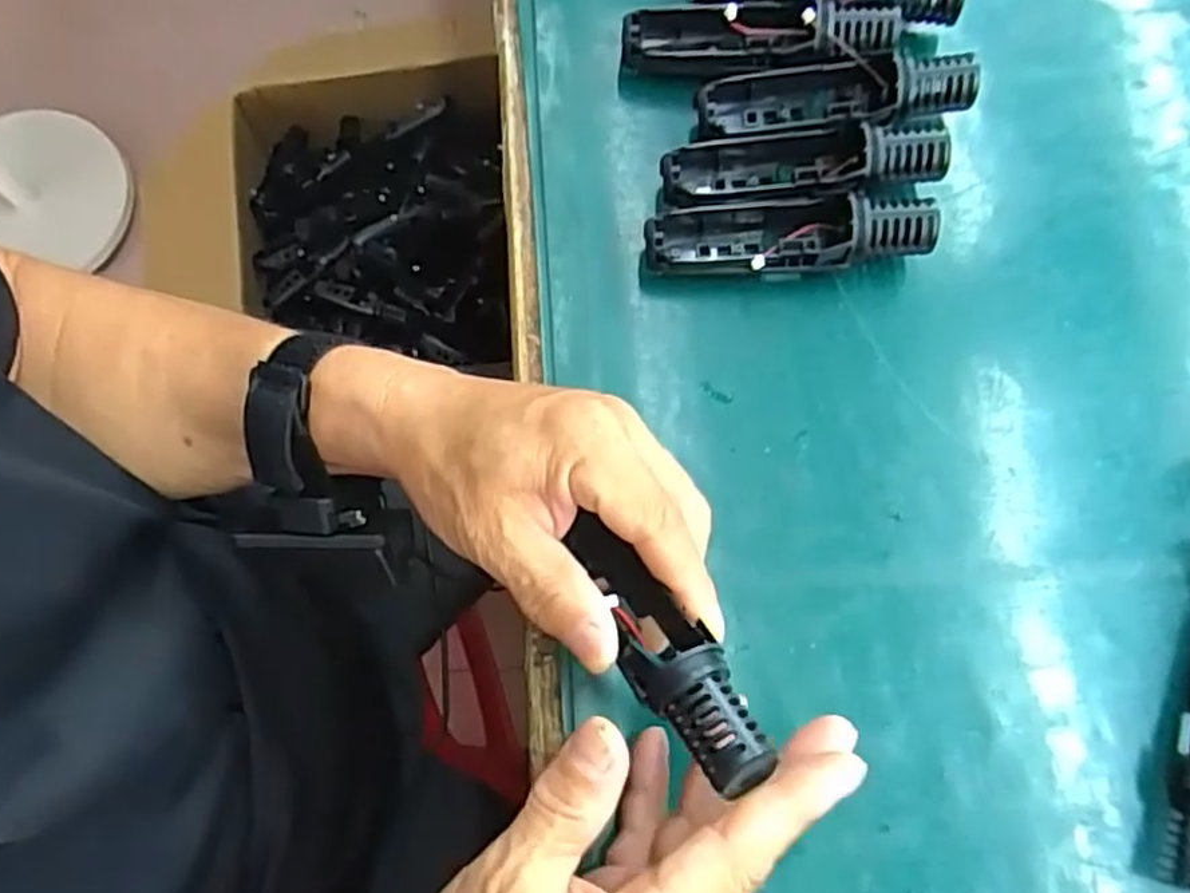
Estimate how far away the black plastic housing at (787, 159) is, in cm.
37.4
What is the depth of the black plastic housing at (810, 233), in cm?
36.7
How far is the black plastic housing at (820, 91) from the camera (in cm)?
38.1
